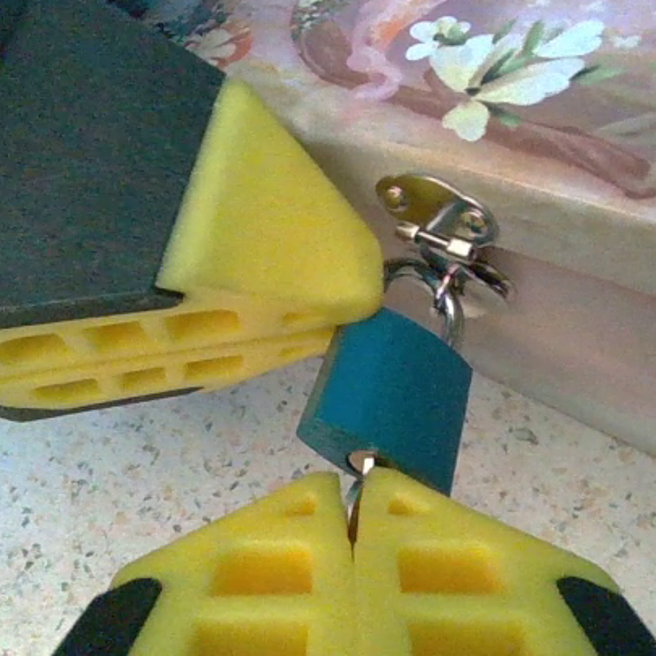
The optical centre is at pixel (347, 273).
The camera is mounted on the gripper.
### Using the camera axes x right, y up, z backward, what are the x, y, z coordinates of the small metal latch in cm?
1.6, 0.9, -10.6

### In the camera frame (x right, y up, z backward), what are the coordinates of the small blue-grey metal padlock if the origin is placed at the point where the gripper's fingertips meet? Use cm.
0.5, 1.7, 0.1

